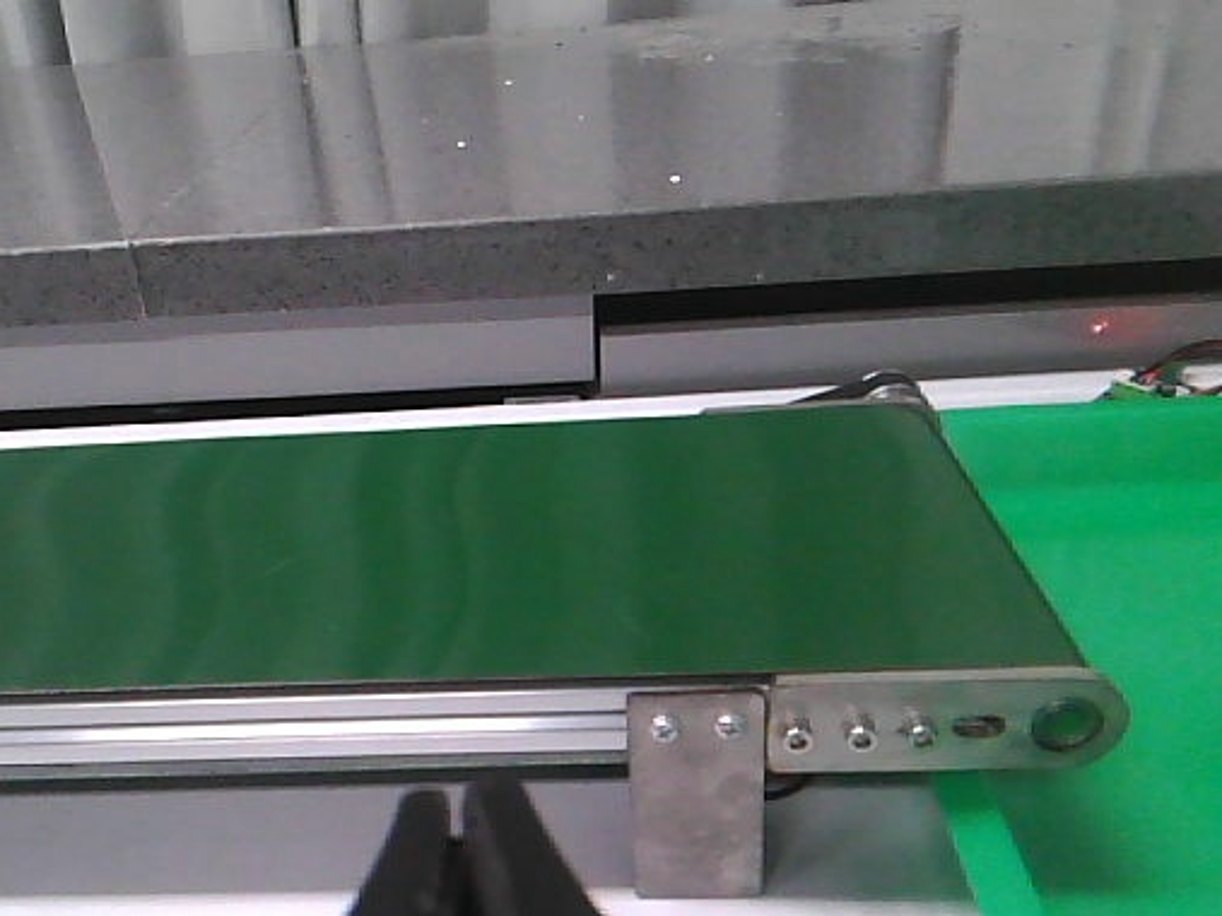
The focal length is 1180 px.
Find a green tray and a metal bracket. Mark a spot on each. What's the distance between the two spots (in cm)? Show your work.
Green tray: pixel (1109, 724), depth ≈ 27.3 cm
Metal bracket: pixel (700, 791), depth ≈ 29.7 cm
Gap across the image ≈ 9.1 cm
Depth gap = 29.7 − 27.3 = 2.4 cm
Straight-line distance = √(gap across the image² + depth gap²) = √(9.1² + 2.4²) = 9.4 cm
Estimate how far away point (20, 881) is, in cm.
35.4
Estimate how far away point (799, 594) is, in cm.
31.0
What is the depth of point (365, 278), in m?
0.555
